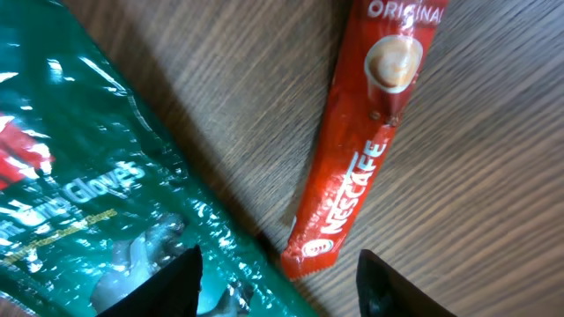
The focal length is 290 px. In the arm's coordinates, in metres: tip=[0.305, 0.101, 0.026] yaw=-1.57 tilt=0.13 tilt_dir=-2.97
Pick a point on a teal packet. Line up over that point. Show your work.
Teal packet: at (108, 205)
Spot straight below the gripper: (277, 187)
Offset right in the picture: about -0.067 m
Offset up in the picture: about 0.004 m
Picture right, in the arm's axes = (cos(yaw), sin(yaw)) = (cos(-1.57), sin(-1.57)) = (0.001, -1.000)
Picture up, in the arm's axes = (-sin(yaw), cos(yaw)) = (1.000, 0.001)
Move = offset right * picture right + offset up * picture up = -0.067 * (0.001, -1.000) + 0.004 * (1.000, 0.001) = (0.004, 0.067) m
New position = tip + move = (0.305, 0.101) + (0.004, 0.067) = (0.309, 0.168) m
Length of the move = sqrt(0.004^2 + 0.067^2) = 0.067 m
Already lined up (within 0.02 m)? 0.067 >= 0.02, so no
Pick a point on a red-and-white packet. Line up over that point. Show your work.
Red-and-white packet: at (392, 25)
Spot straight below the gripper: (277, 187)
Offset right in the picture: about 0.032 m
Offset up in the picture: about 0.069 m
Picture right, in the arm's axes = (cos(yaw), sin(yaw)) = (cos(-1.57), sin(-1.57)) = (0.001, -1.000)
Picture up, in the arm's axes = (-sin(yaw), cos(yaw)) = (1.000, 0.001)
Move = offset right * picture right + offset up * picture up = 0.032 * (0.001, -1.000) + 0.069 * (1.000, 0.001) = (0.069, -0.032) m
New position = tip + move = (0.305, 0.101) + (0.069, -0.032) = (0.374, 0.069) m
Length of the move = sqrt(0.069^2 + (-0.032)^2) = 0.076 m
Already lined up (within 0.02 m)? 0.076 >= 0.02, so no
